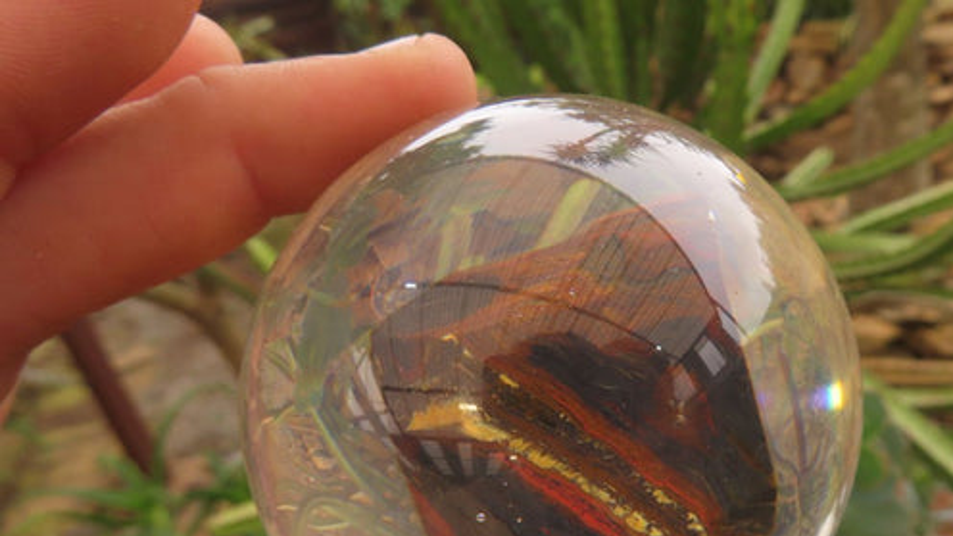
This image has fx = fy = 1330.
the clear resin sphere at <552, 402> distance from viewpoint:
5.1 inches.
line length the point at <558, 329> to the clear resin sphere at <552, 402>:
0.3 inches.
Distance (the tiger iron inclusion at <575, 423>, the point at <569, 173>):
1.0 inches.
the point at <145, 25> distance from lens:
5.6 inches.
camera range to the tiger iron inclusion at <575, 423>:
5.1 inches.
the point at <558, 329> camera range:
5.1 inches.
